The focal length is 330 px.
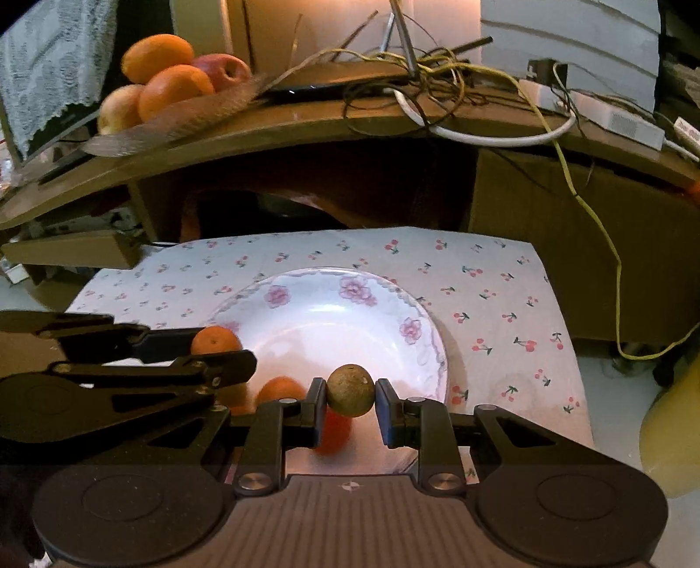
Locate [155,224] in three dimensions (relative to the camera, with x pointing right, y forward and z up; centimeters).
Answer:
(-26.1, 36.3, 11.0)

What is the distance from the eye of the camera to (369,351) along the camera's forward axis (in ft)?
0.723

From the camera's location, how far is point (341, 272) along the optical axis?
24.2 centimetres

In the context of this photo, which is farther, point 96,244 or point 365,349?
point 96,244

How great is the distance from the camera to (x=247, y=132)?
0.253 m

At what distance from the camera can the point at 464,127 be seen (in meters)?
0.232

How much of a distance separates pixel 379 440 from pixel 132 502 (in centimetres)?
15.2

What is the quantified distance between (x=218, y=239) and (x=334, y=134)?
0.191 metres

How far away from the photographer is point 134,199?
0.332 meters

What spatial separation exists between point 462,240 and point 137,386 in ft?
0.942

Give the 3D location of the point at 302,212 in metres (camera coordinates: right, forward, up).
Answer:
(-0.064, 0.402, 0.123)

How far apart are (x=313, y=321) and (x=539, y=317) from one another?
0.179 metres

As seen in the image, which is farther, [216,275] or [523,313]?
[216,275]

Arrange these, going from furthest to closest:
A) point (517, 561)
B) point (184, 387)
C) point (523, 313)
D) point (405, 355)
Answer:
point (523, 313)
point (405, 355)
point (184, 387)
point (517, 561)

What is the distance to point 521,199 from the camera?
26.6cm

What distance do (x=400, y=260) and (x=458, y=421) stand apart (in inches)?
8.43

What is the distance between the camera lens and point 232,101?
26.2 centimetres

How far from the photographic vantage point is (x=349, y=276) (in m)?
0.240

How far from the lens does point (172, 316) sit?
28.0 centimetres

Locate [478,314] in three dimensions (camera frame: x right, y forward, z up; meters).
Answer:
(0.097, 0.238, -0.005)

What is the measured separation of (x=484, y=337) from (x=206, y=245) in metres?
0.312

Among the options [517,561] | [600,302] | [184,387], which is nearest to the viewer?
[517,561]
